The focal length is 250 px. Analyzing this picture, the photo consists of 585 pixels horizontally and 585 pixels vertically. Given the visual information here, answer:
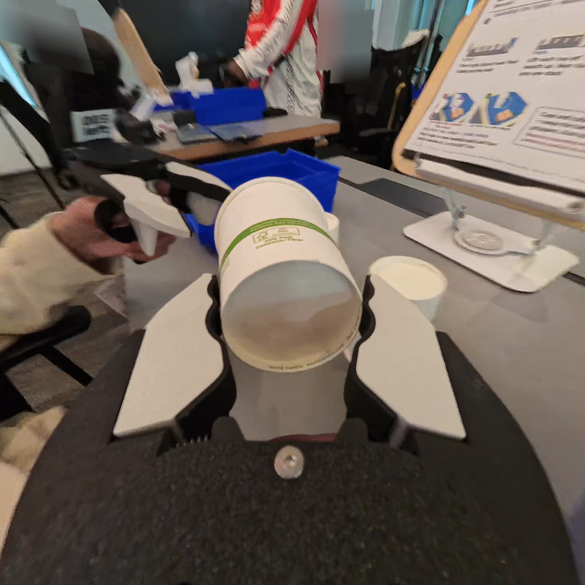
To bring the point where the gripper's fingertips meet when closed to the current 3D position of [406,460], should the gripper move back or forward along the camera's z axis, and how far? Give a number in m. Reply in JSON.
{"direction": "back", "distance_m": 0.094}

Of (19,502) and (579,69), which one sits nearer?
(19,502)

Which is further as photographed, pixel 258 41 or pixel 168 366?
pixel 258 41

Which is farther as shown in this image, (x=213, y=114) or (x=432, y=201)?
(x=213, y=114)

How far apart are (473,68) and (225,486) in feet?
1.71

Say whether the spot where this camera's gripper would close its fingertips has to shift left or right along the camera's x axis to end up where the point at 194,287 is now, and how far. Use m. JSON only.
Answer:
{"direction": "left", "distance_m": 0.043}

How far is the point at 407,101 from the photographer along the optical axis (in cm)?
144.2

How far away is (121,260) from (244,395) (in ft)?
0.83

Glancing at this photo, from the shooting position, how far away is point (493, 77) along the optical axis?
1.041 ft

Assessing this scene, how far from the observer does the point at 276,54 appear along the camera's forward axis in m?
0.98

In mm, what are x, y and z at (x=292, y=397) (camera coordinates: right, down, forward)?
(0, 108, 252)

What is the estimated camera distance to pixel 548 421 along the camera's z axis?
0.23m

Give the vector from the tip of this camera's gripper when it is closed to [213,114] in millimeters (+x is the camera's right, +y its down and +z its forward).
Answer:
(-305, -679, 804)

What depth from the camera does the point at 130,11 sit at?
262.5cm

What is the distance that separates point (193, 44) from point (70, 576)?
435.8 cm

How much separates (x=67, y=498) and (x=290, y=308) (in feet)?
0.26

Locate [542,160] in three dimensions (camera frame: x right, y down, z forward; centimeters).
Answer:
(28.4, -15.0, 27.8)

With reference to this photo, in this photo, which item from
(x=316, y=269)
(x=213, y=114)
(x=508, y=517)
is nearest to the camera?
(x=508, y=517)

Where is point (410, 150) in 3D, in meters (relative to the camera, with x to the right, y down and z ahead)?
(0.190, -0.227, 0.394)

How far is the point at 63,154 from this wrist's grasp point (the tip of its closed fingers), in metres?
0.25

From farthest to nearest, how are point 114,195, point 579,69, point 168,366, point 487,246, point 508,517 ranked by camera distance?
point 487,246 → point 579,69 → point 114,195 → point 168,366 → point 508,517

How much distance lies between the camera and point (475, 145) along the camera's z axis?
0.33 metres

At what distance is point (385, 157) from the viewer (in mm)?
1551

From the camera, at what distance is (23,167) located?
3.55 meters

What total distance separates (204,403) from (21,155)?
216.56 inches

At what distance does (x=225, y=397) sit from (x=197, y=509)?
3.0cm

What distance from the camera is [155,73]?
913 mm
